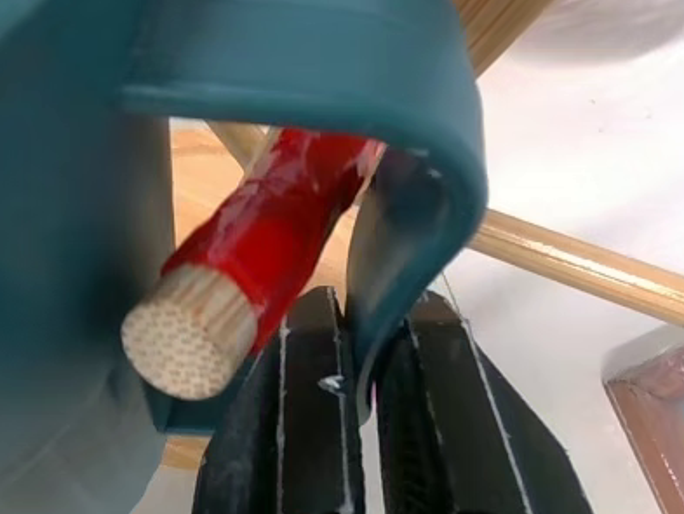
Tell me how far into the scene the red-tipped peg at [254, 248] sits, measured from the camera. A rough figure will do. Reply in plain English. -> From the look of it, the red-tipped peg at [254, 248] is 3 inches from the camera.
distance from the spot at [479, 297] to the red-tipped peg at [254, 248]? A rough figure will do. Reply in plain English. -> Going straight from the spot at [479, 297] to the red-tipped peg at [254, 248] covers 8 inches.
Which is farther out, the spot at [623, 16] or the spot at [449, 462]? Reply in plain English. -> Comparing the spot at [449, 462] and the spot at [623, 16], the more distant object is the spot at [623, 16].
